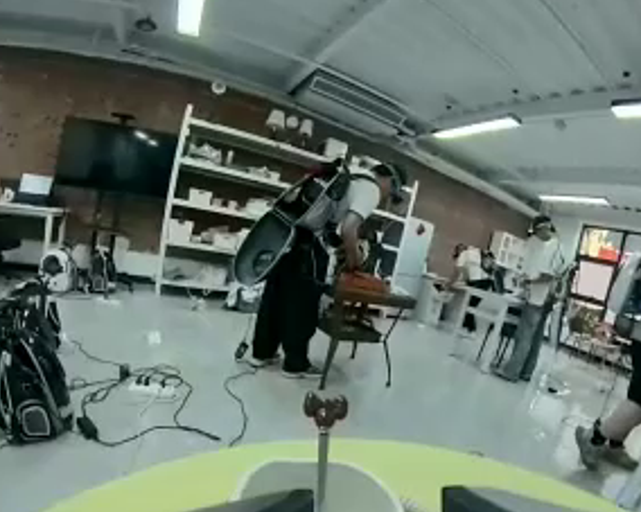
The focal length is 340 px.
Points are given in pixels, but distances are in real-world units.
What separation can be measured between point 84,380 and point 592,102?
3986 millimetres

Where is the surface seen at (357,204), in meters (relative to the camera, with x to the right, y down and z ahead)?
(0.188, -0.271, 1.764)

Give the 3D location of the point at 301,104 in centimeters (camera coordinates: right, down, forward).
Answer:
(-25.0, -179.6, 400.3)

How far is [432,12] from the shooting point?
220.3 centimetres

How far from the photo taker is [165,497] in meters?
0.199

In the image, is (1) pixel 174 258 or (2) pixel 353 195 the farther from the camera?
(1) pixel 174 258

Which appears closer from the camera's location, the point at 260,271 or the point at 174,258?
the point at 260,271

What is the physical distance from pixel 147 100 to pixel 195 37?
0.828m

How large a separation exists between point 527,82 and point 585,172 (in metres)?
1.875

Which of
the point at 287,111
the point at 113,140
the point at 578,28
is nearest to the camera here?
the point at 578,28

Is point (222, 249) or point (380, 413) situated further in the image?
point (222, 249)

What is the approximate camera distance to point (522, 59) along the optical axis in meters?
2.310

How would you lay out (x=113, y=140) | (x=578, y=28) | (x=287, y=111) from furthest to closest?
(x=287, y=111)
(x=113, y=140)
(x=578, y=28)

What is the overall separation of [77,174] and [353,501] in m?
4.070

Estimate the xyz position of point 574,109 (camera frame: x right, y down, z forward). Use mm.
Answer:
(2096, -1350, 2395)

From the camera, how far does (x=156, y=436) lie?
1.240 meters

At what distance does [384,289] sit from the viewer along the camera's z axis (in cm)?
214.1

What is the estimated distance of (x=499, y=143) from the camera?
12.828ft

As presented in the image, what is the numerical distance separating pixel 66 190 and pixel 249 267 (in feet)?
9.075

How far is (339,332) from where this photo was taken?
199.7cm

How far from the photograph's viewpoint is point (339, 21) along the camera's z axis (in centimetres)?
264.4

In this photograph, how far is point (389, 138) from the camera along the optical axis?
4.314 meters

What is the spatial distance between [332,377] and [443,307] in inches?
118.03
